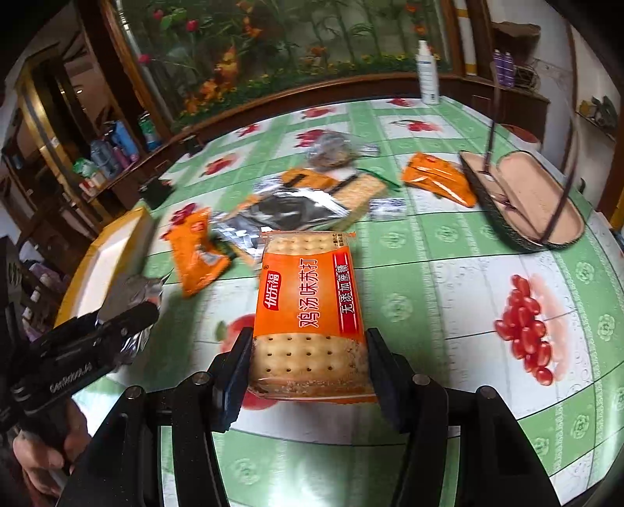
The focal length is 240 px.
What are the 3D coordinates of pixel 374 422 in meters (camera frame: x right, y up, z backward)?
(0.041, -0.095, -0.123)

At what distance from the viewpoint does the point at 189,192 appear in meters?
0.416

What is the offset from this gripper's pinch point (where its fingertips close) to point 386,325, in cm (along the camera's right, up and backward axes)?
(5.4, -0.3, -3.2)

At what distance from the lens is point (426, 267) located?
0.179 meters

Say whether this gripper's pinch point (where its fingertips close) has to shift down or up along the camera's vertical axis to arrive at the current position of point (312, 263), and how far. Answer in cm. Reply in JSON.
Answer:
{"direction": "up", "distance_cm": 4.0}

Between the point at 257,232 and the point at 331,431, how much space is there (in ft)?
0.533

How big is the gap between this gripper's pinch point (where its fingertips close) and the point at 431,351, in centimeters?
8.5

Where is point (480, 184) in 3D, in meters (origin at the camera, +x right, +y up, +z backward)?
(0.169, 0.083, -0.180)

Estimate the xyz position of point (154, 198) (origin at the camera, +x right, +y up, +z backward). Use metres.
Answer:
(-0.326, 0.149, -0.415)

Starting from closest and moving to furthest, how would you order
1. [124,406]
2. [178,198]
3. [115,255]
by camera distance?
[124,406], [115,255], [178,198]

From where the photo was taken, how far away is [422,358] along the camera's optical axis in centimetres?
13.8

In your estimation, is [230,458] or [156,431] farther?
[230,458]

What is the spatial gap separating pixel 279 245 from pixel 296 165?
23.8 cm

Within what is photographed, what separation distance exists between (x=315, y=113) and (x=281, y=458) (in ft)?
2.142

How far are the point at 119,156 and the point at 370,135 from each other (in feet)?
5.804

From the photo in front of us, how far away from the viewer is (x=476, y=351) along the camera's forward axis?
126mm

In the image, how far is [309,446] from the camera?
0.400 ft

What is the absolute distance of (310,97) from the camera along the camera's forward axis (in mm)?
1019

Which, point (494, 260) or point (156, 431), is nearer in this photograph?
point (156, 431)

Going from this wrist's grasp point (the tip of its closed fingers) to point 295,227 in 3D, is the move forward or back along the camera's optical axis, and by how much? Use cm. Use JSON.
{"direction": "forward", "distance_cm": 6.8}

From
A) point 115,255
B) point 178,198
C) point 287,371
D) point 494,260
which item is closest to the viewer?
point 287,371

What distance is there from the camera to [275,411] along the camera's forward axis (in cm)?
14.3

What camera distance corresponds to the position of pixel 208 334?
0.197m

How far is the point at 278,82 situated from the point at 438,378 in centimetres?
143.4

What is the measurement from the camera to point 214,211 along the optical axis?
32.7cm

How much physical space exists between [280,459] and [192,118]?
1618 mm
